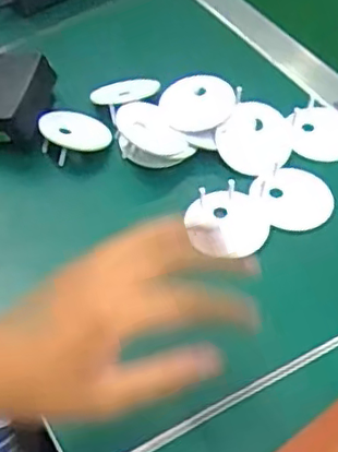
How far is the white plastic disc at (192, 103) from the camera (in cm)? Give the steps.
Endpoints: (158, 103), (236, 103)
Actual size ≈ 6.4 cm
Size in pixels = 236 - 158 = 78 px
Focal length ≈ 680 px
Depth = focal length × actual size / size in pixels = 680 × 6.4 / 78 = 55.8 cm
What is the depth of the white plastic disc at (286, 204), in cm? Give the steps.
Endpoints: (248, 194), (333, 194)
Actual size ≈ 6.5 cm
Size in pixels = 333 - 248 = 85 px
Depth = focal length × actual size / size in pixels = 680 × 6.5 / 85 = 52.0 cm
